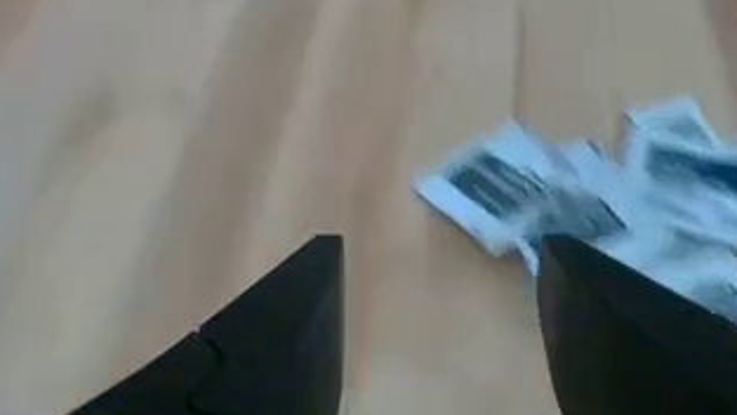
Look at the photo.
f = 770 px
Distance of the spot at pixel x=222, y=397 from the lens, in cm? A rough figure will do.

Approx. 6cm

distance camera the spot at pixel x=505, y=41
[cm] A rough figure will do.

Approx. 34cm

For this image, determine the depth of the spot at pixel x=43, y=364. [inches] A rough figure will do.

Approx. 10in

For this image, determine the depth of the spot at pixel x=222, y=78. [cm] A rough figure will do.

Approx. 32cm

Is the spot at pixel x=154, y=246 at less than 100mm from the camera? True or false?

False

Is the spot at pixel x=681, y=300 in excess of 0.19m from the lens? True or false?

False

